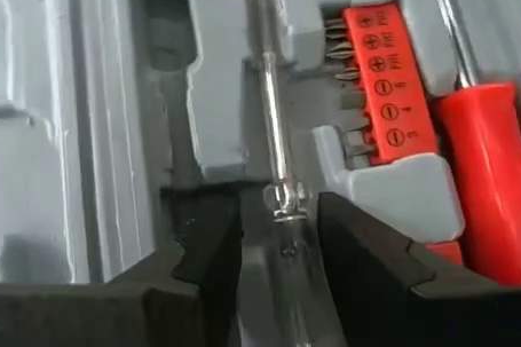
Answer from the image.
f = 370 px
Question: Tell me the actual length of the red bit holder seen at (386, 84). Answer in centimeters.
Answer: 4.4 centimeters.

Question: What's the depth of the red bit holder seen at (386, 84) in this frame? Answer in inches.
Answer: About 4.0 inches.

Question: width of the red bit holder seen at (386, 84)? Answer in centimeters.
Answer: 1.6 centimeters wide.

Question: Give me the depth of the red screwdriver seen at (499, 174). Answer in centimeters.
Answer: About 9.3 centimeters from the camera.

